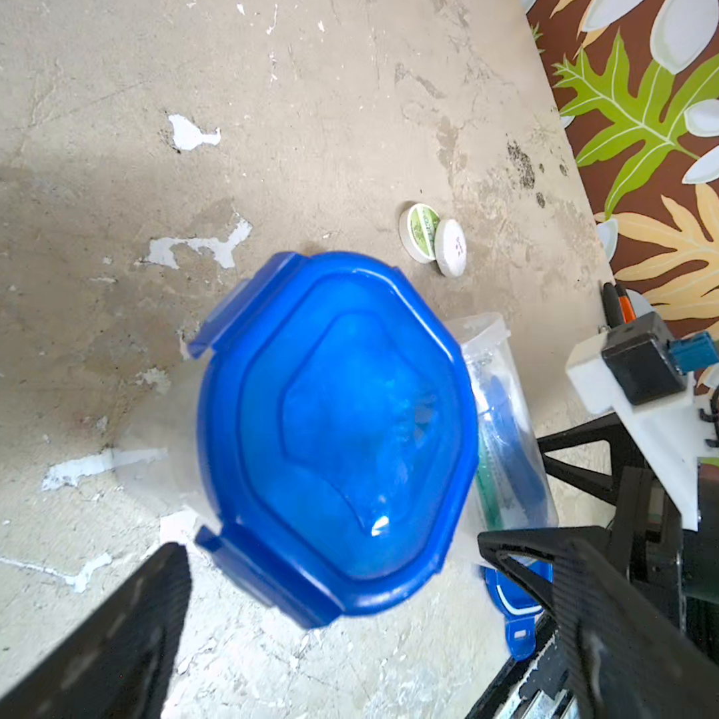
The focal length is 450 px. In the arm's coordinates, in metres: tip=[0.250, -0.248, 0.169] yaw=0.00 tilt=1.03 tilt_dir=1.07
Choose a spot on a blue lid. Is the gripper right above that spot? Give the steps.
Blue lid: pixel (339, 431)
Where the gripper would land: (352, 564)
Offset right in the picture ≈ -0.005 m
Offset up in the picture ≈ 0.028 m
Picture right, in the arm's axes = (cos(yaw), sin(yaw)) = (cos(0.00), sin(0.00)) = (1.000, 0.000)
Picture up, in the arm's axes = (-sin(yaw), cos(yaw)) = (0.000, 1.000)
Move = offset right * picture right + offset up * picture up = -0.005 * (1.000, 0.000) + 0.028 * (0.000, 1.000) = (-0.005, 0.028) m
New position = tip + move = (0.250, -0.248) + (-0.005, 0.028) = (0.245, -0.220) m
Length of the move = sqrt((-0.005)^2 + 0.028^2) = 0.028 m
Lined up (within 0.02 m)? 0.028 >= 0.02, so no
